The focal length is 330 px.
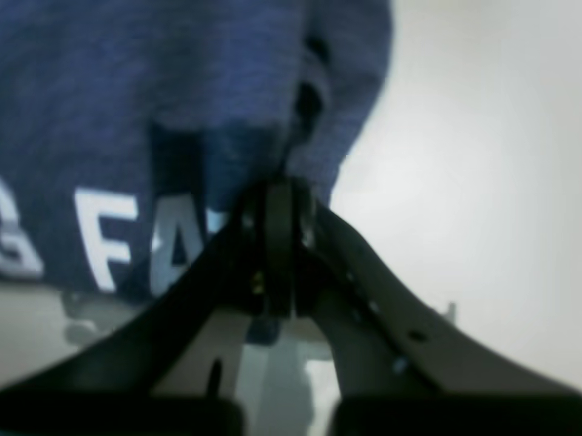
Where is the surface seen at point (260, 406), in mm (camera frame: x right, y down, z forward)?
(-13, 86, 153)

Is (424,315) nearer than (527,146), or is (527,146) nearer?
(424,315)

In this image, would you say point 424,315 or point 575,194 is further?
point 575,194

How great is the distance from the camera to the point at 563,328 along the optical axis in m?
0.14

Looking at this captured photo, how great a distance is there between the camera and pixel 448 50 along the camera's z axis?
0.371ft

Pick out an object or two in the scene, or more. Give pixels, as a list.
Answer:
- t-shirt (102, 91)

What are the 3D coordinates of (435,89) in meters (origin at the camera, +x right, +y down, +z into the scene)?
(0.052, -0.046, 0.117)

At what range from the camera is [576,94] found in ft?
0.38

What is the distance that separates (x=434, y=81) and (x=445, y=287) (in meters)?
0.08

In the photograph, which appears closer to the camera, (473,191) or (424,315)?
(424,315)

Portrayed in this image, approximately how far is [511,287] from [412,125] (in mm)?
81

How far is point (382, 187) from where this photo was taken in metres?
0.13

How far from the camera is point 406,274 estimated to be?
0.440ft

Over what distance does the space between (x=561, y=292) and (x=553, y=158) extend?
5.8cm

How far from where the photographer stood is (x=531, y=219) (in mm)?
128

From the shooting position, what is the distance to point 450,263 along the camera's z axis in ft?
0.44

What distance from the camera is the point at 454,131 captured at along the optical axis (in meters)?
0.12

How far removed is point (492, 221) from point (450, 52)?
0.217 ft
